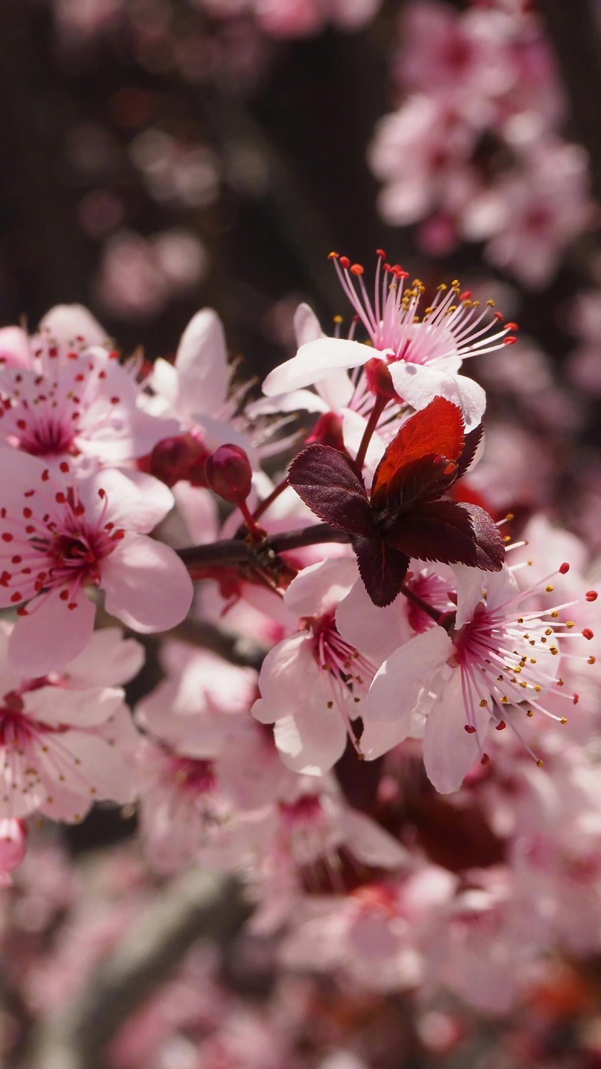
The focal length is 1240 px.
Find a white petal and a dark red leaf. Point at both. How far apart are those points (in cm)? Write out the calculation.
White petal: pixel (315, 363), depth ≈ 11.2 cm
Dark red leaf: pixel (449, 535), depth ≈ 11.0 cm
Offset across the image ≈ 2.0 cm
Depth offset = 11.2 - 11.0 = 0.2 cm
Distance = √(offset across the image² + depth offset²) = √(2.0² + 0.2²) = 2.0 cm
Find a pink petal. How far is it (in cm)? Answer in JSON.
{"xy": [406, 678], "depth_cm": 11.1}
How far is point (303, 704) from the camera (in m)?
0.12
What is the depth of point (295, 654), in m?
0.12
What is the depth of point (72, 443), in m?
0.14
